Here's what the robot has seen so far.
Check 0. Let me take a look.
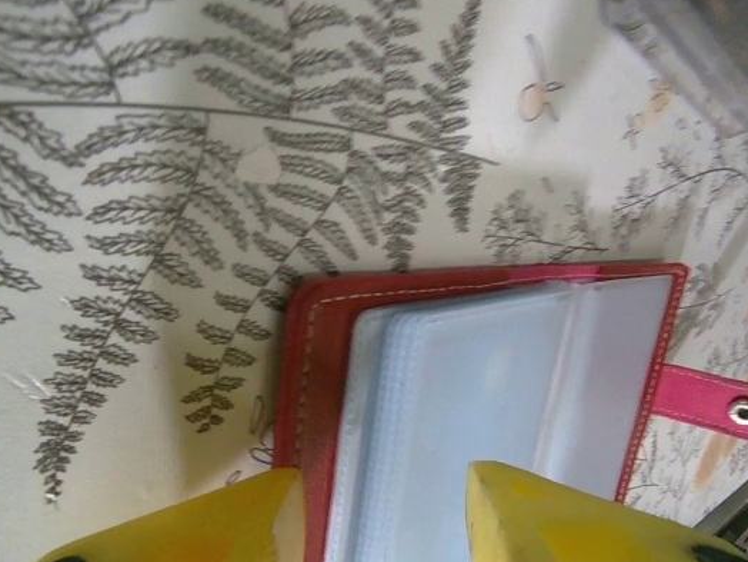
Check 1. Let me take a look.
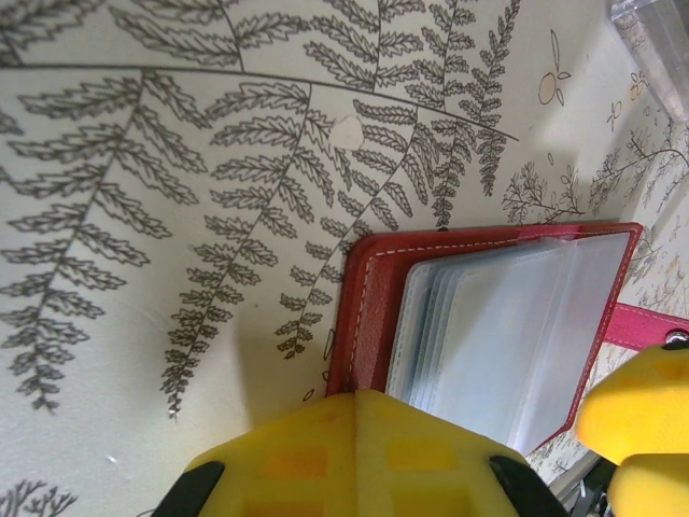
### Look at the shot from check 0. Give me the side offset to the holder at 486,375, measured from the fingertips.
right 21 millimeters

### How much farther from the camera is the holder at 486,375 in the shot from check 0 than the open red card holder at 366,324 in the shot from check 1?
30 millimeters

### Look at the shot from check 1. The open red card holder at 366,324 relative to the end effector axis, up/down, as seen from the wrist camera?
up 22 millimeters

